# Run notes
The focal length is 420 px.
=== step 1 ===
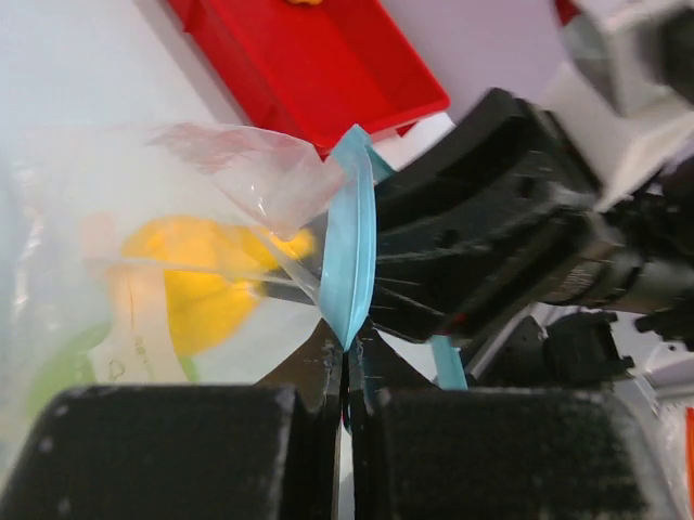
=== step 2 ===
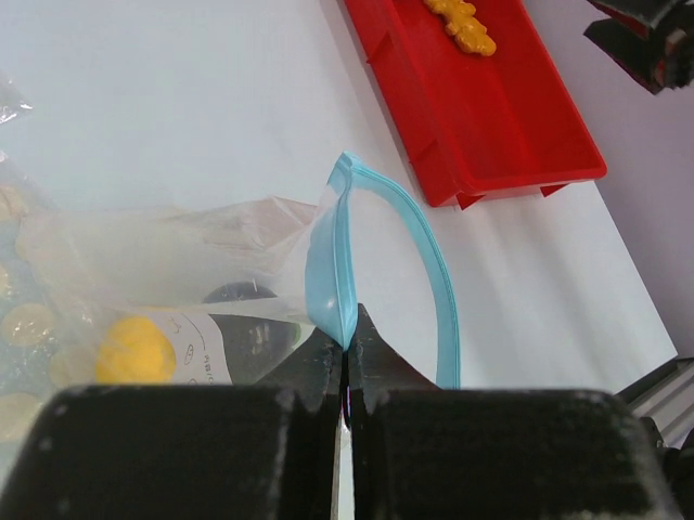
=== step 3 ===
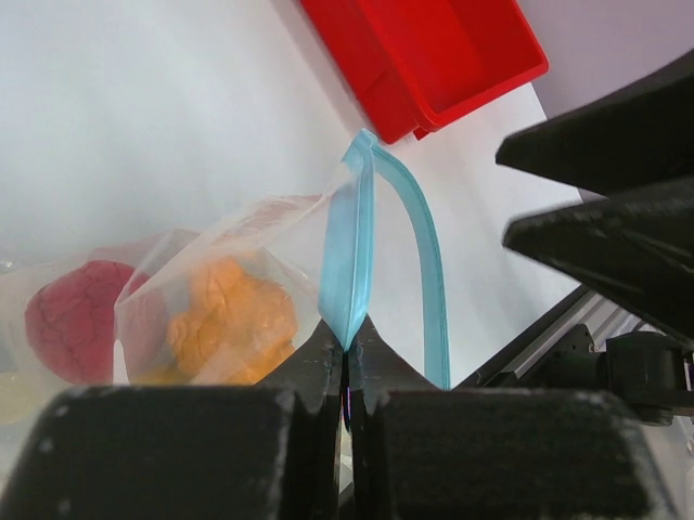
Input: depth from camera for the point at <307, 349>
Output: 100 millimeters
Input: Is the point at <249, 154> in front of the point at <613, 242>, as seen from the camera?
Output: no
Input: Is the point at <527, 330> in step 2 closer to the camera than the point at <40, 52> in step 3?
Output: no
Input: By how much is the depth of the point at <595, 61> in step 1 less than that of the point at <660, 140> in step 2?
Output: 525 millimeters
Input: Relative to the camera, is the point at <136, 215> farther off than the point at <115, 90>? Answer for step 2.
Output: no
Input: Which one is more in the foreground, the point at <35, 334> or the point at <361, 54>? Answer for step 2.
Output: the point at <35, 334>
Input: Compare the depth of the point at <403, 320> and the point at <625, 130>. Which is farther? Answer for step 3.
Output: the point at <403, 320>
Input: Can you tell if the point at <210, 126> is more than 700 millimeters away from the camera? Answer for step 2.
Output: no
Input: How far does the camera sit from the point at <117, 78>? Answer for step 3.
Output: 317 millimeters
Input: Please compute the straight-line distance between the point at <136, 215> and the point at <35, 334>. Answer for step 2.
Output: 103 millimeters
